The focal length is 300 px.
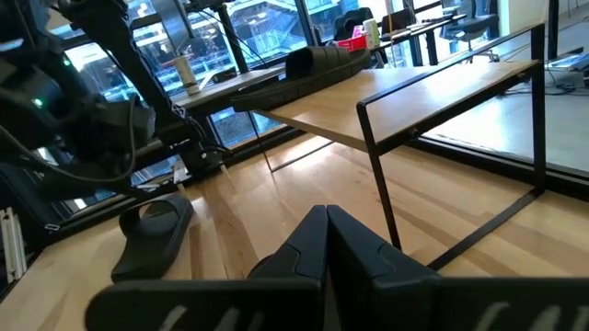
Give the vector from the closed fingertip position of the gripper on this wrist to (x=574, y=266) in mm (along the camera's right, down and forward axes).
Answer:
(216, 64, 137)

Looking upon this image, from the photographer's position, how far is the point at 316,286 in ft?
0.118

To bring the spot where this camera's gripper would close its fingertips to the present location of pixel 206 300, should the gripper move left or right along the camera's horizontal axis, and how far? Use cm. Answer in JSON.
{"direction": "left", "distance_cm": 2.2}

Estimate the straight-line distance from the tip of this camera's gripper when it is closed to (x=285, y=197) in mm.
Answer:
401

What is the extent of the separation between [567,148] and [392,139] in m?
1.989

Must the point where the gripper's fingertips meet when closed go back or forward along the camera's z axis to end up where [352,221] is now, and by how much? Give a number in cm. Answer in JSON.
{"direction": "back", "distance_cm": 1.9}

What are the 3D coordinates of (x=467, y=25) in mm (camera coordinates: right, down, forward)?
(1946, -1675, 3486)

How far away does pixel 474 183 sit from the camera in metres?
0.380

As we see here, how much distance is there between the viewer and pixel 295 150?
692mm

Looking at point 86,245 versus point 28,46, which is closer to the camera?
point 28,46

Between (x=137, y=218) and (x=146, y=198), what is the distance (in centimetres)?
17.7

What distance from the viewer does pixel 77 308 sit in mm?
404

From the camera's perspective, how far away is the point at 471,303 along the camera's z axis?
3.5 cm

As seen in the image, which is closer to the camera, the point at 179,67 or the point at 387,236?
the point at 387,236

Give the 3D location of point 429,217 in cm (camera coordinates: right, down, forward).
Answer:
(15.0, 5.9, 35.1)

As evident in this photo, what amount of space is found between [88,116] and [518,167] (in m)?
0.502

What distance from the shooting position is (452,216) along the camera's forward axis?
1.118 feet

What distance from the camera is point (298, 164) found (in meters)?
0.615

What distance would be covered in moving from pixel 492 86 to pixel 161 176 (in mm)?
758

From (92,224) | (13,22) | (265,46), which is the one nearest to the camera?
(13,22)

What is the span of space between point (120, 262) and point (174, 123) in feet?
1.052

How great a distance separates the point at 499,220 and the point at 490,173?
0.098m

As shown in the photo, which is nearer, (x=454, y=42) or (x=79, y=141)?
(x=79, y=141)

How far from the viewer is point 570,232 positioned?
0.904 ft

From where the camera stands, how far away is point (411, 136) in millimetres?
227

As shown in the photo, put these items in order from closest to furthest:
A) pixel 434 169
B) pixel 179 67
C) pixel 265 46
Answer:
pixel 434 169 < pixel 179 67 < pixel 265 46

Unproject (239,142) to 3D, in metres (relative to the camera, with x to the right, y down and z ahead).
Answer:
(-0.165, -0.065, 0.795)
